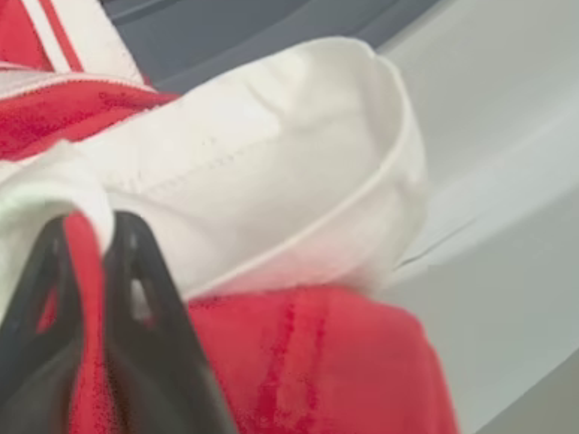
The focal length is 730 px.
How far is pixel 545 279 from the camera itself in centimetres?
28.0

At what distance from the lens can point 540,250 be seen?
27.3cm

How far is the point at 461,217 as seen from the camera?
0.865ft

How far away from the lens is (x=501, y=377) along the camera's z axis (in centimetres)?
30.5

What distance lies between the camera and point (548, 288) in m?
0.282
